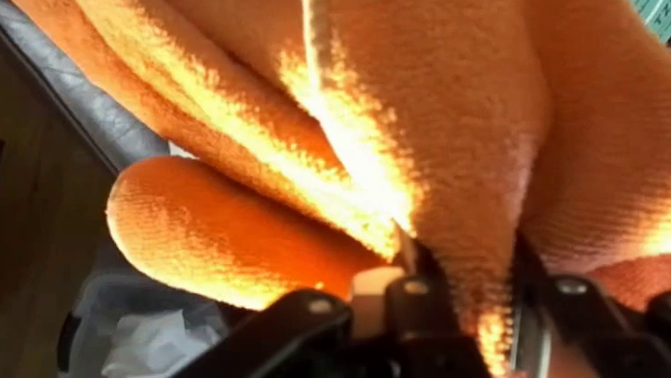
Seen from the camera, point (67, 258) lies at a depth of 53.9 inches.
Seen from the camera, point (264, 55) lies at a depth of 7.1 inches.
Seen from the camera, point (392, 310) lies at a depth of 4.7 inches.
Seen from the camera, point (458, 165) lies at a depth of 6.0 inches.
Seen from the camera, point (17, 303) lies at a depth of 54.5 inches.
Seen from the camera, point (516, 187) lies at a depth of 6.0 inches.
